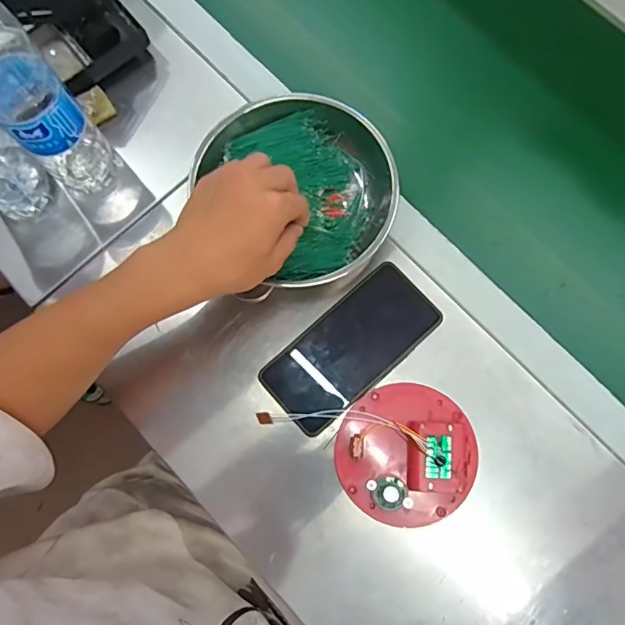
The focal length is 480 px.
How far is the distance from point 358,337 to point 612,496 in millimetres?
260

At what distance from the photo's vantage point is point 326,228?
1.513 ft

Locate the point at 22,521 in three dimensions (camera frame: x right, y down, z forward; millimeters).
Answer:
(-325, 235, 523)

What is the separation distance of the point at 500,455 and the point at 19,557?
0.40 m

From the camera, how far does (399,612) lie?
1.249ft

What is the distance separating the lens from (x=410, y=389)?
42.8cm

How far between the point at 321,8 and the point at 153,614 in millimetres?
1073

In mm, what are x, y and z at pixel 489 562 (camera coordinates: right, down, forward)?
(152, 214, 390)

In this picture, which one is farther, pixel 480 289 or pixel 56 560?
pixel 480 289

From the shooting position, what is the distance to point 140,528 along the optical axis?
0.43 meters

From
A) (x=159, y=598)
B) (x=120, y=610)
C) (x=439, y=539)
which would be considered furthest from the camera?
(x=439, y=539)

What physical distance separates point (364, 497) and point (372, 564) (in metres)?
0.06

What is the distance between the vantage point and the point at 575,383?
441 millimetres

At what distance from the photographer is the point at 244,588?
0.45 meters

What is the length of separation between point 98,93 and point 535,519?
58.9 centimetres

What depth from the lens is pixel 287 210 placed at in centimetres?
37.9

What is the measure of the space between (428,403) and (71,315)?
299mm

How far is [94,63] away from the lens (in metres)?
0.51

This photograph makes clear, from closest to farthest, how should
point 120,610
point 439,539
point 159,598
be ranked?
1. point 120,610
2. point 159,598
3. point 439,539

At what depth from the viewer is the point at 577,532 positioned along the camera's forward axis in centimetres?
39.6

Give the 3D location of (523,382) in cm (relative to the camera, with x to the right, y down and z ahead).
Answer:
(19.5, 6.5, 43.3)

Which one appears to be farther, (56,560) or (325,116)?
(325,116)

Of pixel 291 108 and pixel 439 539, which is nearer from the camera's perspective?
pixel 439 539
